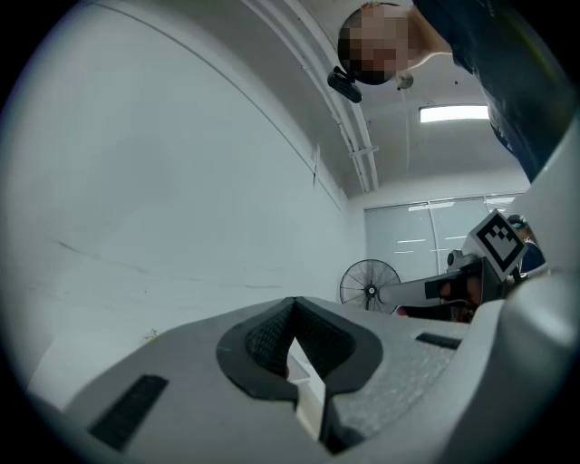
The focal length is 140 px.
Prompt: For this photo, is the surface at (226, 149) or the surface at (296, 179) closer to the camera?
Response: surface at (226, 149)

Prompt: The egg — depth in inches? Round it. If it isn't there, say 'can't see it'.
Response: can't see it

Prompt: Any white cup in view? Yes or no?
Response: No.

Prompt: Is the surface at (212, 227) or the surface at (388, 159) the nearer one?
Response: surface at (212, 227)

